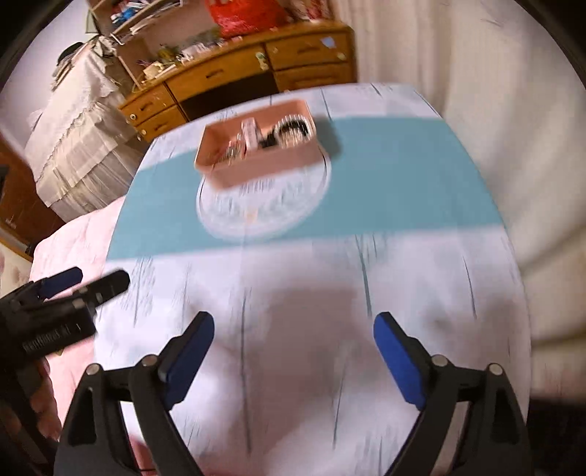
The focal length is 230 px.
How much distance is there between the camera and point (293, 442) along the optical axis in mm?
163

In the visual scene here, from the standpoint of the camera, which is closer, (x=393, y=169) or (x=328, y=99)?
(x=393, y=169)

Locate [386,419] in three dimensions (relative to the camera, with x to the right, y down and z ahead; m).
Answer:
(0.088, 0.159, 0.156)

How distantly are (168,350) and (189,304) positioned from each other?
7.38 inches

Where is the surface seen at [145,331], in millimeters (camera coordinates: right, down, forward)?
(-206, 109, 246)

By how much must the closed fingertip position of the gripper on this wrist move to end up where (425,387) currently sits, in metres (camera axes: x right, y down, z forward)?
(0.047, 0.013, -0.069)

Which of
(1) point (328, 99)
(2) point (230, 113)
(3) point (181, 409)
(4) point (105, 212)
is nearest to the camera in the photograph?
(3) point (181, 409)

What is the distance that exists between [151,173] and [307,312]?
0.435 metres

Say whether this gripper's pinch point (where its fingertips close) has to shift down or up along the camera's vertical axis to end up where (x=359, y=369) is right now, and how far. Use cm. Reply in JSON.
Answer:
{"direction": "down", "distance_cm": 7.3}

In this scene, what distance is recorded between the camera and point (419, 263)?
0.688 feet

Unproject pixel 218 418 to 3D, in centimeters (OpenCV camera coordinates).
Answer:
(-8.2, 18.2, 18.6)

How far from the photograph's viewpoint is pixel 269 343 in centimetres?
21.1

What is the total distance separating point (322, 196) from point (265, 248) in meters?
0.093

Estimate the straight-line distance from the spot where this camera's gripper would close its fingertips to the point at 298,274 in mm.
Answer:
106

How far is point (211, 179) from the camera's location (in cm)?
28.8

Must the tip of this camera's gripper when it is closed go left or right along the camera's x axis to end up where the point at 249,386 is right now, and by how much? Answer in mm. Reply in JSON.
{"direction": "left", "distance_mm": 47}

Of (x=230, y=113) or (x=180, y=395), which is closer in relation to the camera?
(x=180, y=395)

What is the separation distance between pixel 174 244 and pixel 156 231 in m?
0.057

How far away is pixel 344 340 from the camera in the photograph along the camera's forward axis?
0.198 metres

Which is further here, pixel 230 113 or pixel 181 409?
pixel 230 113

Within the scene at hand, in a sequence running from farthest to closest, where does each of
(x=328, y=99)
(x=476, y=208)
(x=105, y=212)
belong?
1. (x=105, y=212)
2. (x=328, y=99)
3. (x=476, y=208)

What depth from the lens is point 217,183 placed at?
0.972 feet

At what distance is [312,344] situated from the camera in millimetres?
203

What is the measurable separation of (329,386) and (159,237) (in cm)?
31.0

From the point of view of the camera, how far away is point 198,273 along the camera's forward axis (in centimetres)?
26.3

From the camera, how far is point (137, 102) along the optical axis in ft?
2.416

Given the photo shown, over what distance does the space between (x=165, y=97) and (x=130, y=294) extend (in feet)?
3.367
